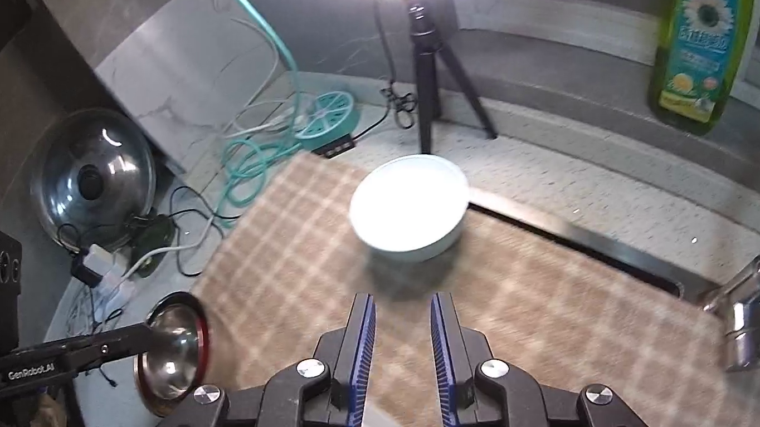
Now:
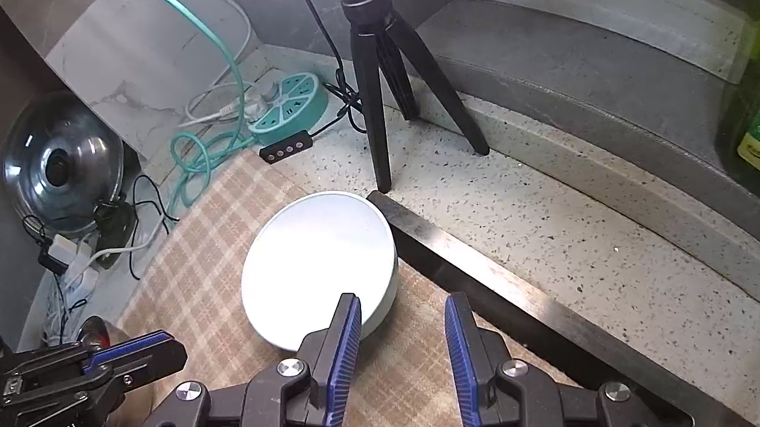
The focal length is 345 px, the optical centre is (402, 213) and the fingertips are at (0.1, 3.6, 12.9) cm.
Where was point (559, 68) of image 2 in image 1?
[541, 71]
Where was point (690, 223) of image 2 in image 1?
[641, 158]
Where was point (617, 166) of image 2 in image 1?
[587, 129]
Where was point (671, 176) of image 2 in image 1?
[622, 129]
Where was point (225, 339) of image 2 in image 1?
[317, 289]
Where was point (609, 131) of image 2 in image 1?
[579, 107]
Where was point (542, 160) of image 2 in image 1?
[536, 135]
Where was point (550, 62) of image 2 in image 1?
[535, 68]
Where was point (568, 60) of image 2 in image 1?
[547, 66]
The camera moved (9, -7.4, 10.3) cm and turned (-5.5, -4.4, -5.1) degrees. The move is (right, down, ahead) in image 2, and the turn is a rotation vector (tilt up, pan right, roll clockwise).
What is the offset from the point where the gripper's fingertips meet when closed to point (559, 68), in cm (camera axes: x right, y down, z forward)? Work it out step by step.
Match in image 1: (541, 71)
Lens distortion: too large to triangulate
Depth ≈ 23.6 cm
Right of the camera ≈ 12.5 cm
Down from the camera ≈ -11.6 cm
Offset = (right, down, depth) − fingertips = (12.5, -11.6, 23.6) − (0.1, 3.6, 12.9) = (12.4, -15.2, 10.7) cm
Between the fingers? no
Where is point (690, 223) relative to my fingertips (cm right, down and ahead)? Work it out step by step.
Match in image 1: (641, 158)
Lens distortion: too large to triangulate
Depth ≈ 18.9 cm
Right of the camera ≈ 21.4 cm
Down from the camera ≈ 0.7 cm
Offset = (right, down, depth) − fingertips = (21.4, 0.7, 18.9) − (0.1, 3.6, 12.9) = (21.3, -2.9, 6.0) cm
Between the fingers? no
